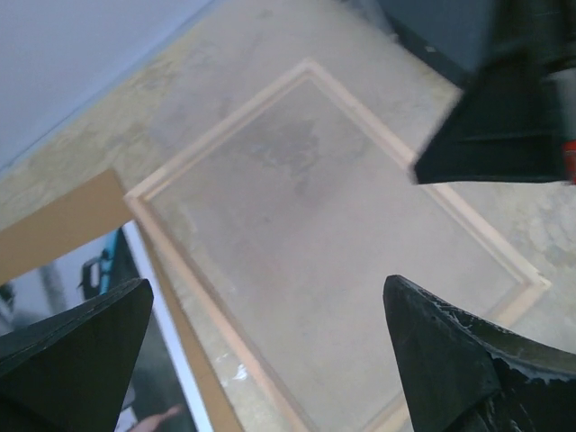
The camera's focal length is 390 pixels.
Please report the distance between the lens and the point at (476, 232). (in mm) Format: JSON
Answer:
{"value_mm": 486}
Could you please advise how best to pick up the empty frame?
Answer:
Gently, by its outer edges.
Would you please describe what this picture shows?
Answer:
A light-coloured empty frame lies on a speckled surface beside a brown board with a photo print on it, with dark gripper fingers at the bottom edge.
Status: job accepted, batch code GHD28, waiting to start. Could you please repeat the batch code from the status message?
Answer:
The batch code is GHD28.
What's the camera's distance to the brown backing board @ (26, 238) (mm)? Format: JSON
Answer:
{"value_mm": 536}
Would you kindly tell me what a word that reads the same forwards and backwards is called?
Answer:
It is called a palindrome.
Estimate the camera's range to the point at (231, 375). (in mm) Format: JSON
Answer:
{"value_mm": 459}
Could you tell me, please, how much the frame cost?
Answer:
I'm afraid I can't tell its price from the photo.
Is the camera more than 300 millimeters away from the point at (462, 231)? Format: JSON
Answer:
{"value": true}
